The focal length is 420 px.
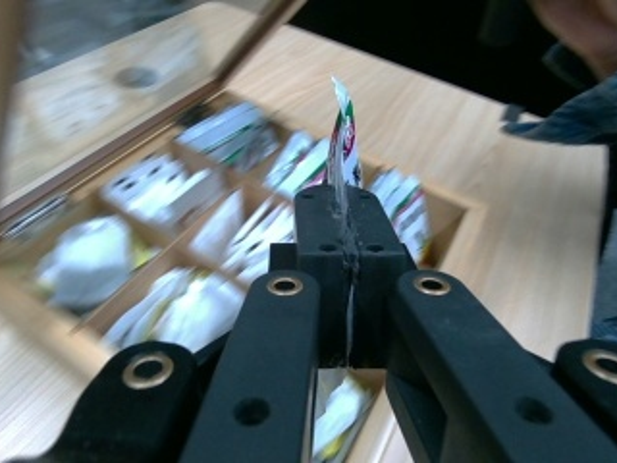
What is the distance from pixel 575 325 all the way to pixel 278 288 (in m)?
0.336

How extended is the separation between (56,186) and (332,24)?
0.564 m

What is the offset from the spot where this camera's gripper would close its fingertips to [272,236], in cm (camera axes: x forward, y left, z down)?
(14.0, 3.0, 0.1)

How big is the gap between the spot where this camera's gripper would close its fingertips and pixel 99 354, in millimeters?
143

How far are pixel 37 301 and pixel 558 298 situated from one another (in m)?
0.366

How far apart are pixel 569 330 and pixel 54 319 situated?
349 mm

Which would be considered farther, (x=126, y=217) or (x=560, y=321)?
(x=560, y=321)

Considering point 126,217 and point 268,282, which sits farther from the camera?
point 126,217

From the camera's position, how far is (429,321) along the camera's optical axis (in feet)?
0.221

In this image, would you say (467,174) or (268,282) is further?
(467,174)

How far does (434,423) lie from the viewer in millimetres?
72

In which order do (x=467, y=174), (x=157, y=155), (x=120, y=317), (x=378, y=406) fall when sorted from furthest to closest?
(x=467, y=174) > (x=157, y=155) > (x=120, y=317) > (x=378, y=406)

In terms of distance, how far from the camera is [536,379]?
55mm

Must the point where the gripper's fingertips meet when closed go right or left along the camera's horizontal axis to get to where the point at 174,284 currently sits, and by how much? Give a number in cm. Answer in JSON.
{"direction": "left", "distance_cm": 8.1}

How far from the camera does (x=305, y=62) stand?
1.820ft

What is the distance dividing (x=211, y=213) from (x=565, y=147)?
0.438 meters

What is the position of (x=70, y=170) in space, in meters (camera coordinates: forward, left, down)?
(0.245, 0.141, -0.036)

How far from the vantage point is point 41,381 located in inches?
9.80

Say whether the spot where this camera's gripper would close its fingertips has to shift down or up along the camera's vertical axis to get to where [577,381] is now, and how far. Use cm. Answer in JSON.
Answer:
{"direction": "down", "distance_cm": 1.8}

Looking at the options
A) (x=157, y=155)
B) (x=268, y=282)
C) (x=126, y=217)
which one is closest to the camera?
(x=268, y=282)

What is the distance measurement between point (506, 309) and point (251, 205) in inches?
8.39

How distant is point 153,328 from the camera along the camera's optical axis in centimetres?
21.5

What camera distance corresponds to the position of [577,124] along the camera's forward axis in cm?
29.9

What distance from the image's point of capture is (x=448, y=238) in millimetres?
285

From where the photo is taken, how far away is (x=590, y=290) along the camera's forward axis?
0.351 m

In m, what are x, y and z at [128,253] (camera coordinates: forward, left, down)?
(0.245, 0.106, 0.013)

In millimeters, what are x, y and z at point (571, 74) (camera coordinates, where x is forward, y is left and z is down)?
(317, -199, -119)
